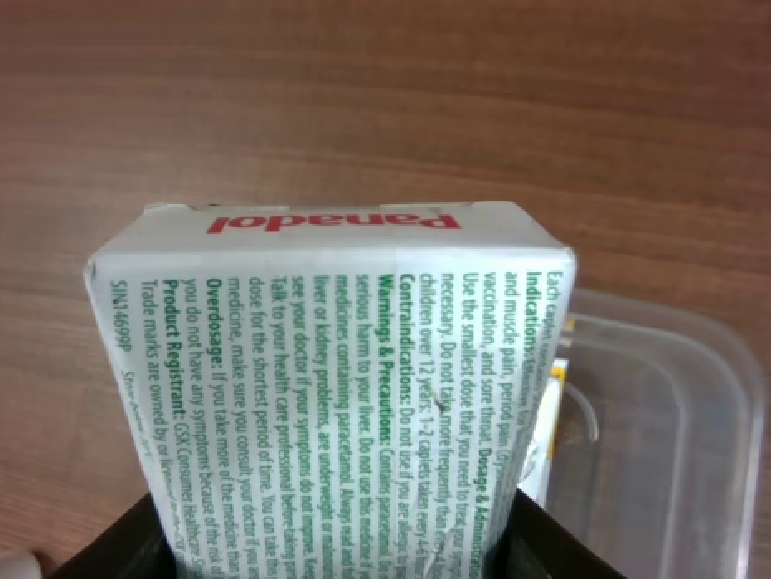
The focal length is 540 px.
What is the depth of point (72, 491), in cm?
27.6
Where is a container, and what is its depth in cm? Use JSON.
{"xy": [654, 486], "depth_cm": 22.2}
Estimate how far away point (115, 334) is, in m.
0.055
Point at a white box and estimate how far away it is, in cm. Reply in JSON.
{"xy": [329, 335], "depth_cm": 5.5}
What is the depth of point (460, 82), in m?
0.278
